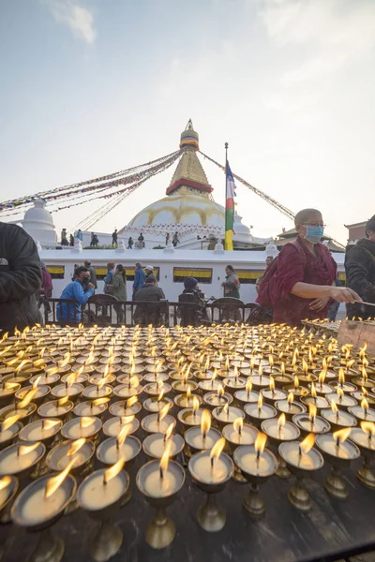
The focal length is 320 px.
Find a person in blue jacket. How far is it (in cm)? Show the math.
Location: (76, 295)
Edge pixels: (65, 321), (87, 269)
Size in the image = sqrt((87 - 65)**2 + (321 - 269)**2) = 56 px
Real size ~ 89.0 cm
Distance from the camera = focal length * real size / size in the image = 320 * 89.0 / 56 = 508.6 cm
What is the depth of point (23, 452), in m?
1.342
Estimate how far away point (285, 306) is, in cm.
323.4
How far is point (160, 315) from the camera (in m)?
5.342
